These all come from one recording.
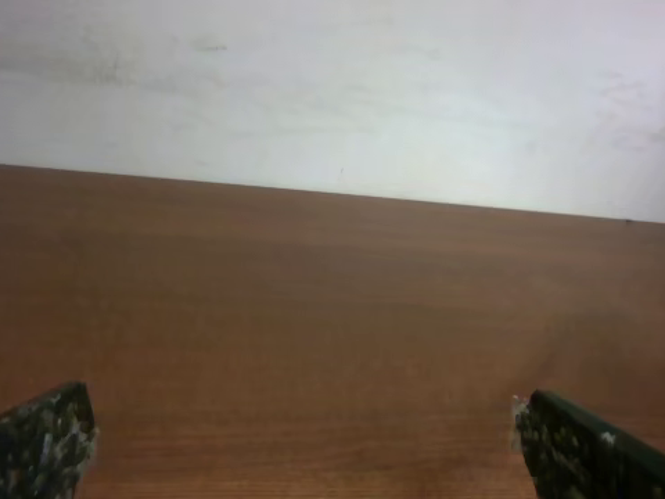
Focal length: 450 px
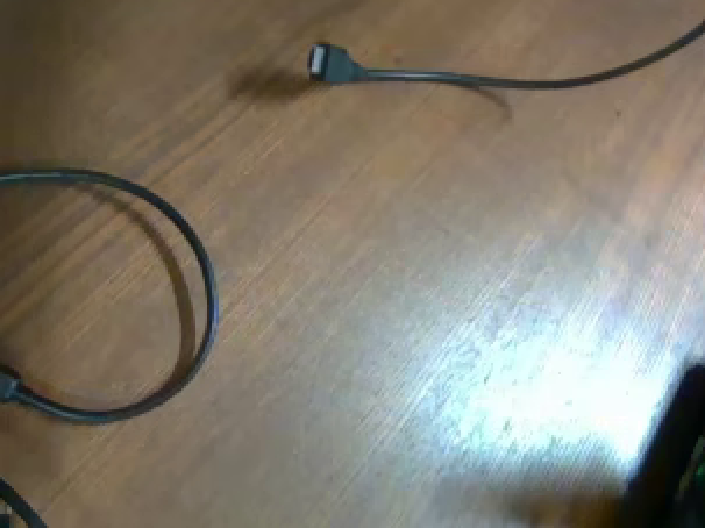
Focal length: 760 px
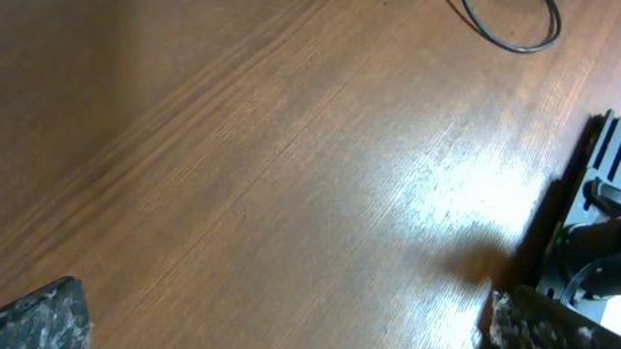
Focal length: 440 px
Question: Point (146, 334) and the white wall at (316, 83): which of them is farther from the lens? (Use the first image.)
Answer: That's the white wall at (316, 83).

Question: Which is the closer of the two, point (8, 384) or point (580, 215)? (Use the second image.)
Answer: It's point (8, 384).

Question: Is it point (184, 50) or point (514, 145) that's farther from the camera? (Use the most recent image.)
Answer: point (514, 145)

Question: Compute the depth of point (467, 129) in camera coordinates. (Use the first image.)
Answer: Somewhere near 0.618 meters.

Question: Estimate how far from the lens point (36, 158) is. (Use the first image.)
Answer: The camera is 0.553 meters from point (36, 158).

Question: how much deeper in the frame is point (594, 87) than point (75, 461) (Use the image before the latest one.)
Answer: 0.240 meters farther.

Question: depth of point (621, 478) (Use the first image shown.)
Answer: Somewhere near 0.070 meters.

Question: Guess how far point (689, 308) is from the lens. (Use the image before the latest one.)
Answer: Looks like 0.515 meters.

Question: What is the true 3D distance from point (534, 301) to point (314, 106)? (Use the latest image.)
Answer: approx 0.335 meters

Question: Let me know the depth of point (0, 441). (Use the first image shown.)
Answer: Somewhere near 0.065 meters.

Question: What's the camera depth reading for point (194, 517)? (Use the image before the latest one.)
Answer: 0.337 meters.

